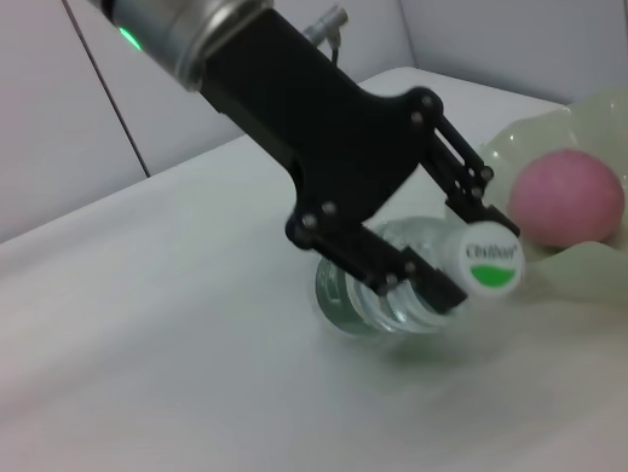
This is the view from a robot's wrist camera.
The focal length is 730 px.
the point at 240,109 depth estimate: 29.1 centimeters
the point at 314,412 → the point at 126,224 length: 38.9 centimeters
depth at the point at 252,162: 77.2 centimeters
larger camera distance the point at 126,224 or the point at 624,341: the point at 126,224
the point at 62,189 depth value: 82.2 centimeters
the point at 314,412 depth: 41.0 centimeters
